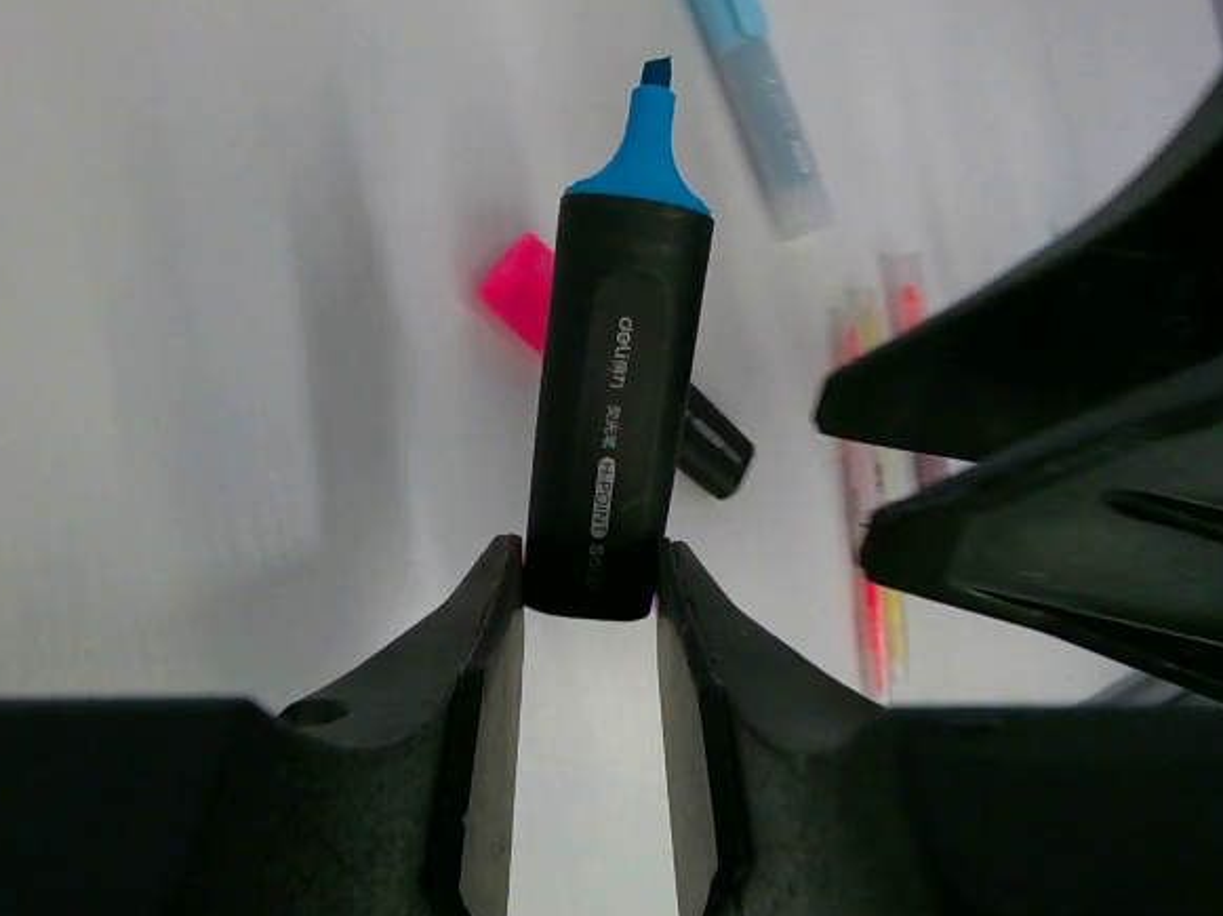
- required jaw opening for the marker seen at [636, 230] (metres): 0.025
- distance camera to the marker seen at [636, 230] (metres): 0.135
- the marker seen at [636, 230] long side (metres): 0.098
